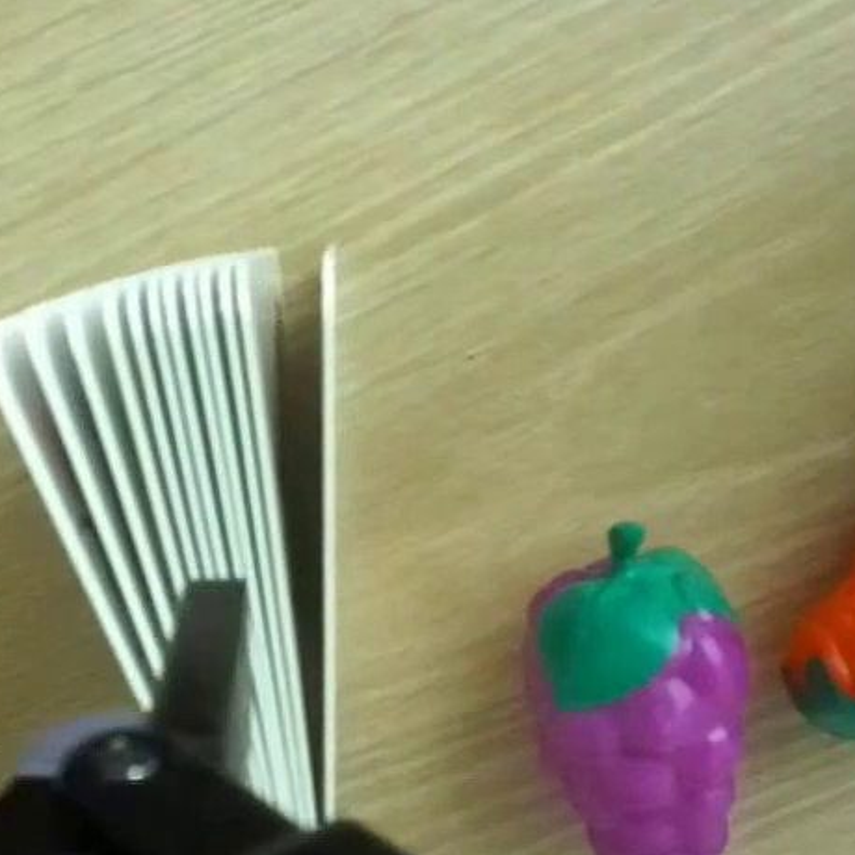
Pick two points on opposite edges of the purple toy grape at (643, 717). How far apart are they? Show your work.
Physical size ≈ 3.8 cm
Endpoints: (536, 717), (744, 717)
Size in pixels = 744 - 536 = 208 px
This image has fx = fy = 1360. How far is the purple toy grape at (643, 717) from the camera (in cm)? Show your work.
Distance from the camera = focal length · physical size / size in pixels = 1360 · 3.8 / 208 = 24.8 cm
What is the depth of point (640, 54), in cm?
27.1
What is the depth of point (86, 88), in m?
0.269
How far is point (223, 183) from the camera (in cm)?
27.3
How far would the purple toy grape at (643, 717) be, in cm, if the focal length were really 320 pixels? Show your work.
Distance from the camera = focal length · physical size / size in pixels = 320 · 3.8 / 208 = 5.8 cm
